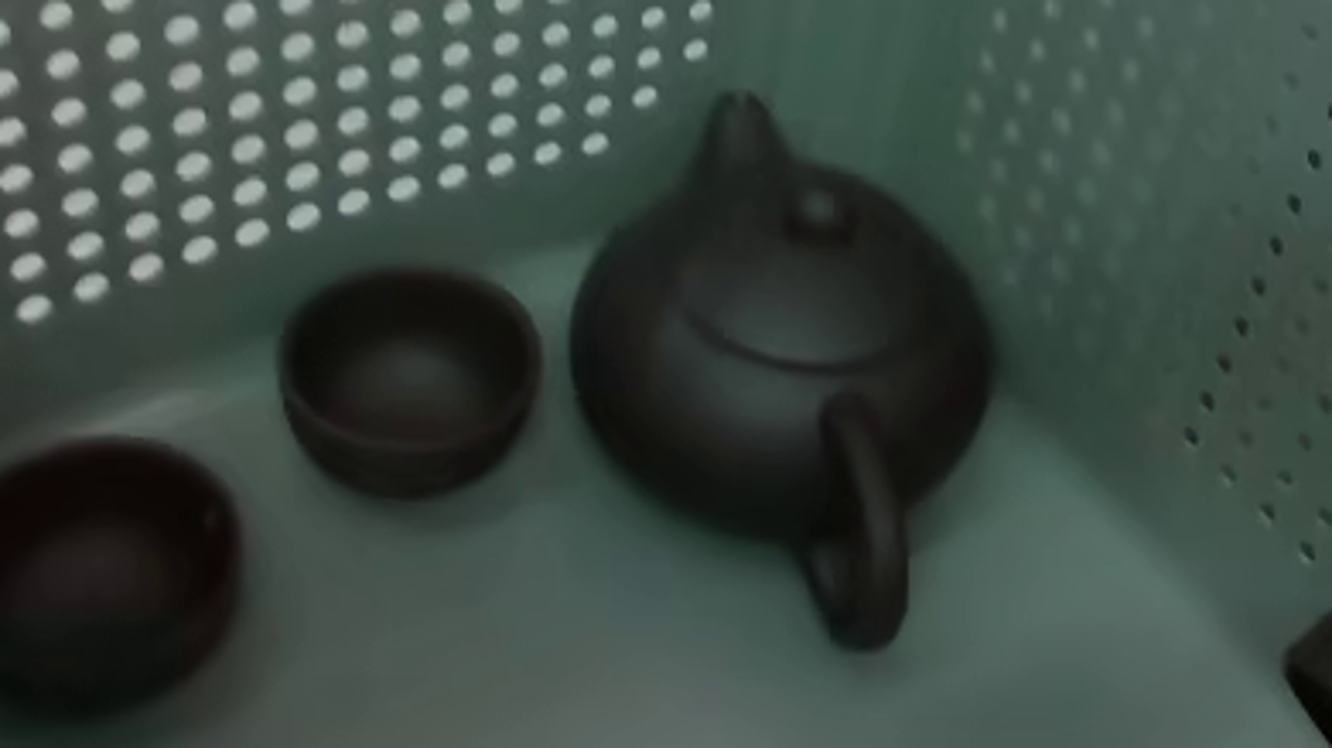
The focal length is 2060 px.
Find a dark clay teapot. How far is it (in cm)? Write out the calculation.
Location: (780, 343)
Edges: (627, 229), (942, 481)
Span in the image = √((942 − 627)² + (481 − 229)²) = 403 px
Actual span ≈ 8.0 cm
Distance from the camera = focal length × actual span ÷ span in the image = 2060 × 8.0 ÷ 403 = 40.9 cm
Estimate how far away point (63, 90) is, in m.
0.345
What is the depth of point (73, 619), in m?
0.363
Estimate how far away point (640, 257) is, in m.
0.406
